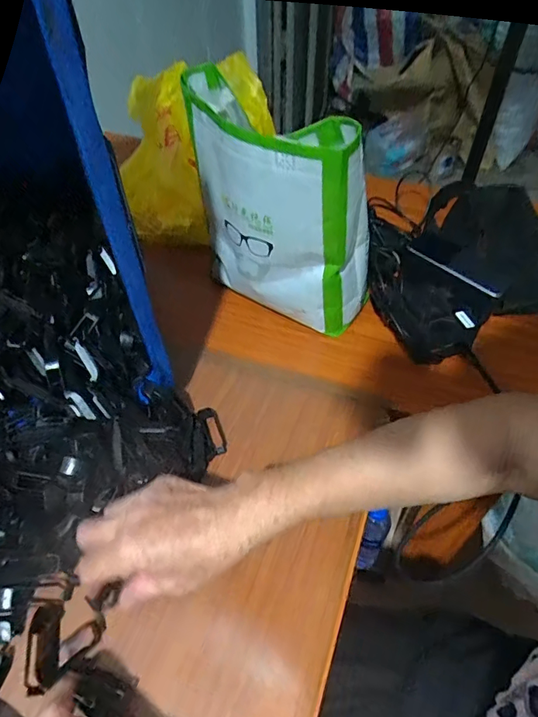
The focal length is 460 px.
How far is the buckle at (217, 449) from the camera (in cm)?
47.0
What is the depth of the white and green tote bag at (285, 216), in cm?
51.5
